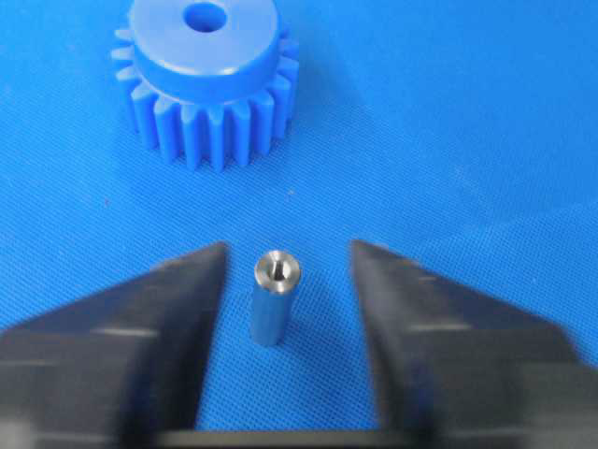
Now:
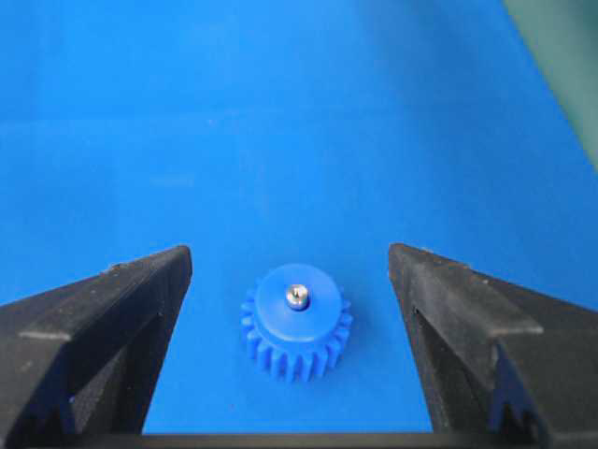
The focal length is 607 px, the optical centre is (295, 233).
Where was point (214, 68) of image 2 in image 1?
out of view
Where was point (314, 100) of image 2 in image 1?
out of view
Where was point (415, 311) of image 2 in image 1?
on the gripper
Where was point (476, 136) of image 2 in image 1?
out of view
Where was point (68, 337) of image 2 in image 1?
on the gripper
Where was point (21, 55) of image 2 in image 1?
out of view
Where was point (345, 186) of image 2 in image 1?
out of view
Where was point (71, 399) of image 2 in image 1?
on the gripper
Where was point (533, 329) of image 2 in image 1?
on the gripper
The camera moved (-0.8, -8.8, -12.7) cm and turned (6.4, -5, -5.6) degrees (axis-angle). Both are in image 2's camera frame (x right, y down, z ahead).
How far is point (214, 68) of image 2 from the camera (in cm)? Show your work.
Match in image 1: out of view, so can't triangulate
Estimated depth ≈ 49.1 cm
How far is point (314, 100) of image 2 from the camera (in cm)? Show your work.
Match in image 1: out of view, so can't triangulate
Estimated depth ≈ 47.9 cm
